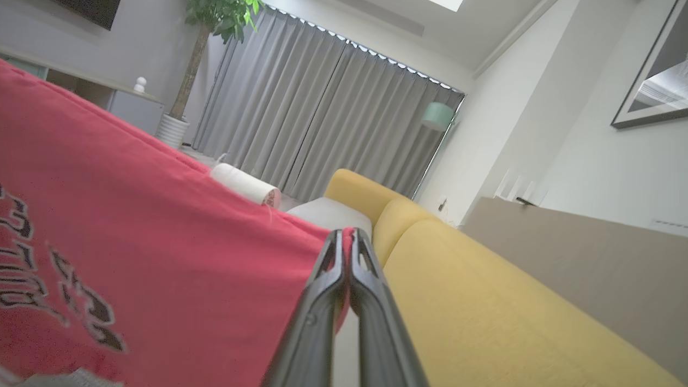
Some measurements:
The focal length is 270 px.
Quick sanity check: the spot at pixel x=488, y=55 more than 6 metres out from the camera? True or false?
false
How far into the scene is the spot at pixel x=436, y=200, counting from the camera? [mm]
approx. 2214 millimetres
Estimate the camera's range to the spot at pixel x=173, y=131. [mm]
approx. 2839 millimetres
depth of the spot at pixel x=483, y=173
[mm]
approx. 1517 millimetres
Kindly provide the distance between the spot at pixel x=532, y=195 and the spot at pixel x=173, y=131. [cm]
approx. 319.2 centimetres
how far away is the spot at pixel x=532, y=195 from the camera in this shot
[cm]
approx. 138.1 centimetres
